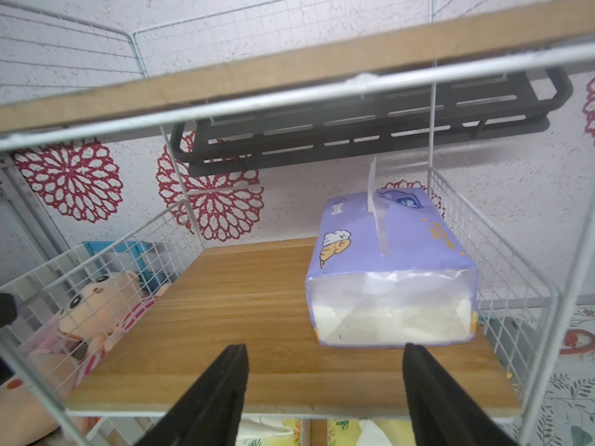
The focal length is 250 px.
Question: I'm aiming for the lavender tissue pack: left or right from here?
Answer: right

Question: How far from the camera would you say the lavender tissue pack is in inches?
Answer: 5.8

